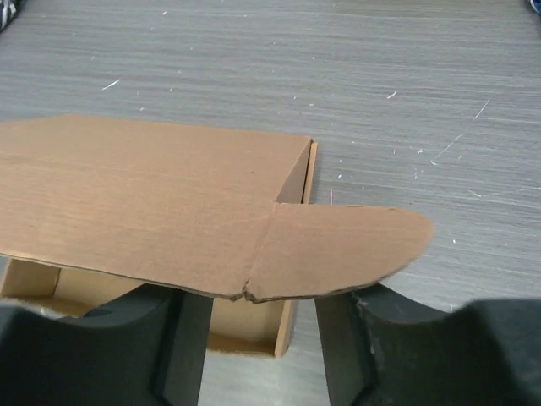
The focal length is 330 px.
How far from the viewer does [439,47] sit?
1.226 ft

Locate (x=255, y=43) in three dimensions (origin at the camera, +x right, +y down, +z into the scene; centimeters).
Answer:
(-1.3, -20.2, 40.8)

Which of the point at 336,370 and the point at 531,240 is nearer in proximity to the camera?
the point at 336,370

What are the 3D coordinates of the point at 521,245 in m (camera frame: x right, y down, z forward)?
(0.237, 0.036, 0.304)

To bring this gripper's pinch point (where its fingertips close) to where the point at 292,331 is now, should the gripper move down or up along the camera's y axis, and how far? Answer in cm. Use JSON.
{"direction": "down", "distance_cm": 9.8}

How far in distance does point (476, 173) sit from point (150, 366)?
0.356 meters

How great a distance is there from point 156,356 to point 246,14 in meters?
0.449

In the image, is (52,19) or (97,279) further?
(52,19)

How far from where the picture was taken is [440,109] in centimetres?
35.2

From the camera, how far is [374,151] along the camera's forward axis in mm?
348

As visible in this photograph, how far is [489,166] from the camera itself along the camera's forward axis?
32.8 cm

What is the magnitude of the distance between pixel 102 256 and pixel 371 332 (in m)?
0.080

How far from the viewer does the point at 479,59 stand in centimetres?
36.3

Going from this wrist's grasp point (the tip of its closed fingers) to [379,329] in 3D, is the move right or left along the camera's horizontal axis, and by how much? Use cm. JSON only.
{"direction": "right", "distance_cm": 2.3}

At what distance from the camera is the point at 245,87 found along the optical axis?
39.2cm

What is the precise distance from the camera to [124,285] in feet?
1.116

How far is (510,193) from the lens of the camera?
0.318 metres

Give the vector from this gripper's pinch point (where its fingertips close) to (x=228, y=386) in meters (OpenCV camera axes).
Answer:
(-0.032, 0.147, 0.153)

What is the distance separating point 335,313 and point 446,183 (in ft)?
0.942

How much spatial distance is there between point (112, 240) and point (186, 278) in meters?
0.029

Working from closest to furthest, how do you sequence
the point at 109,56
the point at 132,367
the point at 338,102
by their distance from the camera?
the point at 132,367, the point at 338,102, the point at 109,56

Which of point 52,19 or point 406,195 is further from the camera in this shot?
point 52,19

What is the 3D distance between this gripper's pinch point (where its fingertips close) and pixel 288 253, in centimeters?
4.7

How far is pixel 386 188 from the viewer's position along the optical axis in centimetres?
33.6

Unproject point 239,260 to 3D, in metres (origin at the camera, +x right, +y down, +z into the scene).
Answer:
(-0.008, 0.016, 0.101)

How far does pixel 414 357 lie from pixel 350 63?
15.29 inches

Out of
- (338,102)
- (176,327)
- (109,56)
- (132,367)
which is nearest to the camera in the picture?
(132,367)
